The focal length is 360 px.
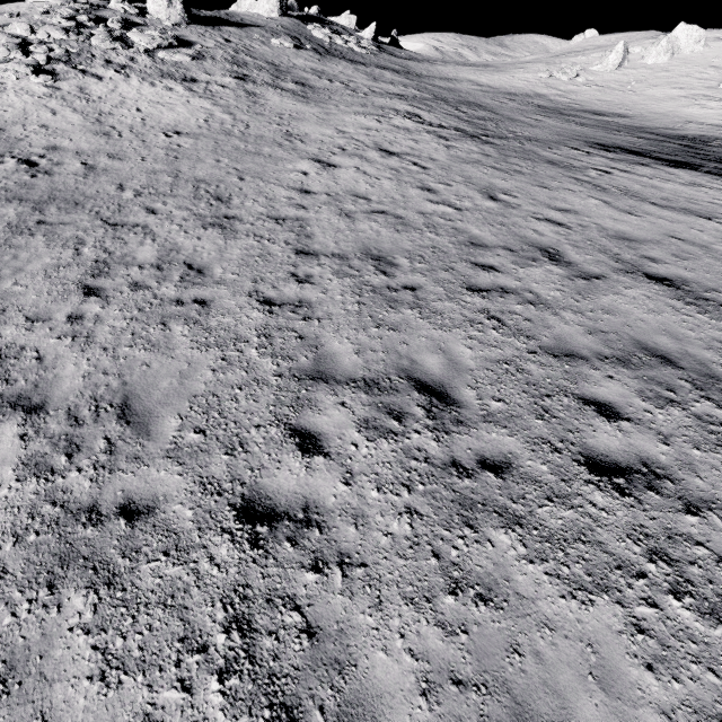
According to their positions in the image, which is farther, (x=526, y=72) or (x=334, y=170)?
(x=526, y=72)

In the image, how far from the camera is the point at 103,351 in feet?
19.2

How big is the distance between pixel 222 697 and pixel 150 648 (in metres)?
0.77

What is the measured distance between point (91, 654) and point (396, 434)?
353 centimetres

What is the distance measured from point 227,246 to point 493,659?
28.9 ft

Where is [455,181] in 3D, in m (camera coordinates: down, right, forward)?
(-6.23, 3.26, 12.51)

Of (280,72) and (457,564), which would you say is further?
(280,72)

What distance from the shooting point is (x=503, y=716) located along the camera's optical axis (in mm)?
2771

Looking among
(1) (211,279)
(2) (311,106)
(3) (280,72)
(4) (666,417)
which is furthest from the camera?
(3) (280,72)

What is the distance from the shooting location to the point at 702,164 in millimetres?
16266

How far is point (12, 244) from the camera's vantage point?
855cm

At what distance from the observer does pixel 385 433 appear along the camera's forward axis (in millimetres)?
4711

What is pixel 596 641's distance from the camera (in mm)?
3123

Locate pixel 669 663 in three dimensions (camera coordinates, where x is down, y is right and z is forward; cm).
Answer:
(253, 257, 301)

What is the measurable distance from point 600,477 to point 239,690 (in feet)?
13.9

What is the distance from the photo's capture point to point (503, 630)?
3.18 m

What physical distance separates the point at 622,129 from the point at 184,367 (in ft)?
102

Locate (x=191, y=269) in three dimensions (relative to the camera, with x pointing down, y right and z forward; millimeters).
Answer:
(-1996, -3685, 7836)

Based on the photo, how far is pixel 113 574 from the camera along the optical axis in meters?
3.48

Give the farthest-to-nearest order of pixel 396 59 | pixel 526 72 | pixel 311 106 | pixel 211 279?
1. pixel 396 59
2. pixel 526 72
3. pixel 311 106
4. pixel 211 279

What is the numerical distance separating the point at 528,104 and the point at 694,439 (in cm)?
3512

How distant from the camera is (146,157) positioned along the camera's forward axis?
13.3 m

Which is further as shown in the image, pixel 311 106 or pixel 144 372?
pixel 311 106
